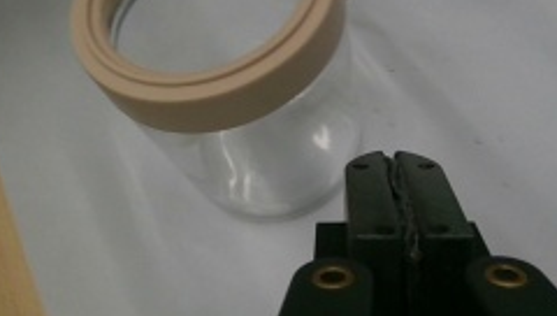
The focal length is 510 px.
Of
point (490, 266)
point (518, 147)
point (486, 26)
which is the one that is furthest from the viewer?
point (486, 26)

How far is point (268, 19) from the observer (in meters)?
0.263

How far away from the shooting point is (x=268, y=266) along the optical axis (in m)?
0.203

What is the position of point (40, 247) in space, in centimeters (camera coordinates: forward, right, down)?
(23.1, -10.0, 3.8)

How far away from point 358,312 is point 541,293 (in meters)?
0.024

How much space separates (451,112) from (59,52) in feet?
0.671

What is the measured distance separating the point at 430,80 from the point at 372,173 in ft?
0.481

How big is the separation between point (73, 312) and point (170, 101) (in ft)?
0.409

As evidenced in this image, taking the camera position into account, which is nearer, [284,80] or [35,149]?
[284,80]

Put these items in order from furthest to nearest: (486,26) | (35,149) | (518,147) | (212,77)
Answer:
1. (35,149)
2. (486,26)
3. (518,147)
4. (212,77)

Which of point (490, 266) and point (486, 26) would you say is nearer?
point (490, 266)

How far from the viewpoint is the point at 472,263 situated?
0.069m

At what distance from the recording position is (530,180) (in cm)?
19.4

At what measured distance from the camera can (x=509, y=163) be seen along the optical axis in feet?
0.652

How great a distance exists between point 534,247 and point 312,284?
0.148 metres

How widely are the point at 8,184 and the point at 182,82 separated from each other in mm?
157

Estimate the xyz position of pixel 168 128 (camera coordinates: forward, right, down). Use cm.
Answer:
(14.1, -2.9, -0.8)

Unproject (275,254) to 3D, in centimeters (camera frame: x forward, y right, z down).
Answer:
(20.5, -0.1, 3.9)

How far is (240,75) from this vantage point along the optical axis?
131mm

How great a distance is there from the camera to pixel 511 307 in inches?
2.33

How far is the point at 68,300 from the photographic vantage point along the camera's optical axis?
21.7 centimetres

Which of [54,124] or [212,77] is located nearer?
[212,77]

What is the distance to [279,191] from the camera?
0.698ft
